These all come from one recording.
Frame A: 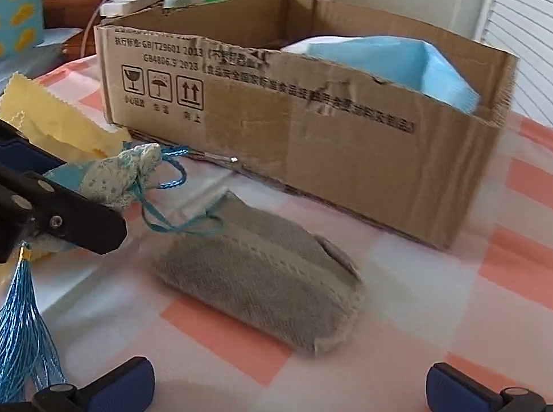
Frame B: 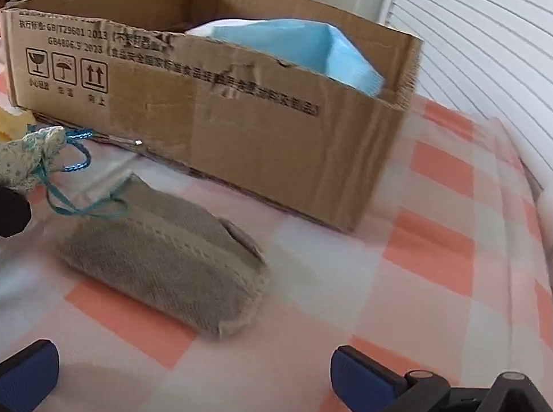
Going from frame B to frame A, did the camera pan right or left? left
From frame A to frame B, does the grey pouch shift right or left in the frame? left
